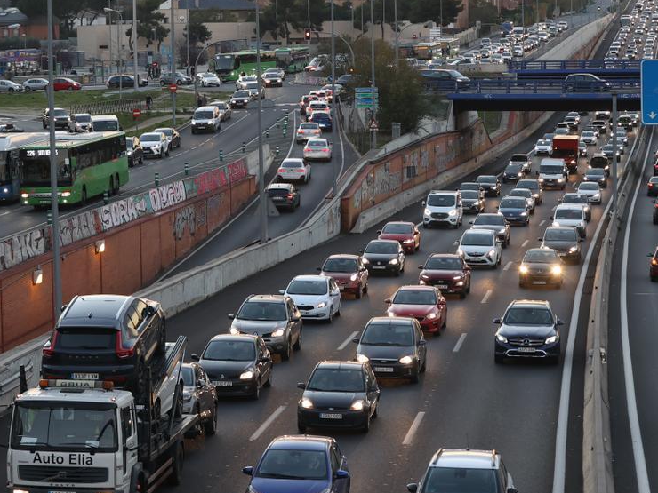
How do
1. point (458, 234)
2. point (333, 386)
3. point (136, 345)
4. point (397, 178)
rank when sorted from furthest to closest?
point (397, 178), point (458, 234), point (333, 386), point (136, 345)

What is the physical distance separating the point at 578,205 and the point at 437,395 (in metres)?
33.1

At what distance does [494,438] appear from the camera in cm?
2544

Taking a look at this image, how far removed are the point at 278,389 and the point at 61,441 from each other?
1116 cm

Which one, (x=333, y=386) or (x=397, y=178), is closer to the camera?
(x=333, y=386)

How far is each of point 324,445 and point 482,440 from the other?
595 cm

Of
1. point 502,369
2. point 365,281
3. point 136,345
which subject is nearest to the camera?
point 136,345

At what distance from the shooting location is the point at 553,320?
3366 centimetres

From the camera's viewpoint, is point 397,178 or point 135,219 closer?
point 135,219

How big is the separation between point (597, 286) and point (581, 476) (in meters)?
17.0

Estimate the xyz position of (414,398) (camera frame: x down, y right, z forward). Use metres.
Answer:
(3.20, 1.81, 29.32)

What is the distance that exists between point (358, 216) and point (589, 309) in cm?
2316

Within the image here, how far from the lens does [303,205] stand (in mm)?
67063

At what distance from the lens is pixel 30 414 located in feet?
63.2

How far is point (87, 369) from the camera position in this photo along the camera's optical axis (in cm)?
2032

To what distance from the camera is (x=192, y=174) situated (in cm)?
7353

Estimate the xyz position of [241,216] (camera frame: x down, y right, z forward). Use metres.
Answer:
(-1.38, -4.01, 63.65)

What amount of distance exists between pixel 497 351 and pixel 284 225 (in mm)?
29285

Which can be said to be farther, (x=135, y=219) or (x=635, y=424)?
(x=135, y=219)

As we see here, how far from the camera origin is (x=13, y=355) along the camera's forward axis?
94.7ft

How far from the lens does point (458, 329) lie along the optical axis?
125 feet

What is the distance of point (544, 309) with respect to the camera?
112 feet

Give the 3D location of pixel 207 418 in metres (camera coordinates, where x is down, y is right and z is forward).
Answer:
(3.14, -2.21, 25.34)
